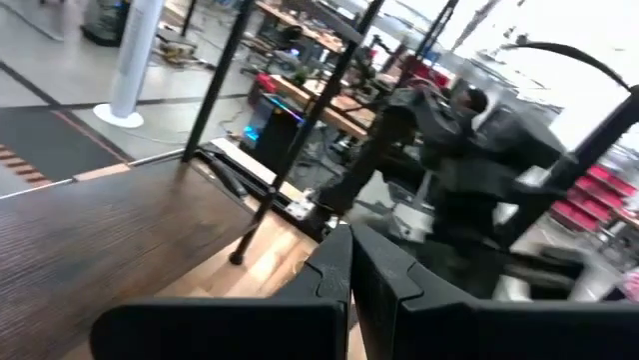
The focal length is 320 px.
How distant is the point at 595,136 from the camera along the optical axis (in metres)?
0.57

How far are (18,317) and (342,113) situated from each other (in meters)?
2.08

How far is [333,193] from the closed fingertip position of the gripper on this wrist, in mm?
649

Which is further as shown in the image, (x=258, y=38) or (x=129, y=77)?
(x=258, y=38)

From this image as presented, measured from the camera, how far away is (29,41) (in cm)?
252.6

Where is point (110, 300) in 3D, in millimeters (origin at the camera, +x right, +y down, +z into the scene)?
(-224, 125, 339)

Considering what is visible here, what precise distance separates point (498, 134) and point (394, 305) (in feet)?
0.93

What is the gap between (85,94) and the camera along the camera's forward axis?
91.61 inches

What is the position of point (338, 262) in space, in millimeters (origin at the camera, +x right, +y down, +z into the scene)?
(4, 19, 76)

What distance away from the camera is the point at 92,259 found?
367 mm

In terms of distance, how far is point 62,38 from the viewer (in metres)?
2.86

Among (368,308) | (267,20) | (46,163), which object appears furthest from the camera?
(267,20)

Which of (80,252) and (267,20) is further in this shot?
(267,20)

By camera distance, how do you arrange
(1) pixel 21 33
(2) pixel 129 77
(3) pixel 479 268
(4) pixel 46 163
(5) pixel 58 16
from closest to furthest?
(3) pixel 479 268, (4) pixel 46 163, (2) pixel 129 77, (1) pixel 21 33, (5) pixel 58 16

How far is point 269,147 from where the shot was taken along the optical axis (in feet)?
8.32

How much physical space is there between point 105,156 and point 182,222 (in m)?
1.78

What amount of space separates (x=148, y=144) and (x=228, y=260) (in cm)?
190.7

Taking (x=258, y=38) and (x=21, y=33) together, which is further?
(x=258, y=38)

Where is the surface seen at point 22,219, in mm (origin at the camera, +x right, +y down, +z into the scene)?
(-339, 42, 362)

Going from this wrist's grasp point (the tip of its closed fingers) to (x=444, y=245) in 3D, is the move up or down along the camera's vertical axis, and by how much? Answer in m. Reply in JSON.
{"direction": "down", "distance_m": 0.035}

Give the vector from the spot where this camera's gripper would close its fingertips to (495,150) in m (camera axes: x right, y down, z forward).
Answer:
(0.151, -0.049, 0.189)

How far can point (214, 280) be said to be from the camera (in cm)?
57.3

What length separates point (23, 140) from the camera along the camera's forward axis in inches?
66.37

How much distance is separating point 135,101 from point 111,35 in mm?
1432

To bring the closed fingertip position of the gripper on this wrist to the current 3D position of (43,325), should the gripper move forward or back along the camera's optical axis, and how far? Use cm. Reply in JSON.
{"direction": "forward", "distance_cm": 18.2}

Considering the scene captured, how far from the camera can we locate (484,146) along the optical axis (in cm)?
30.6
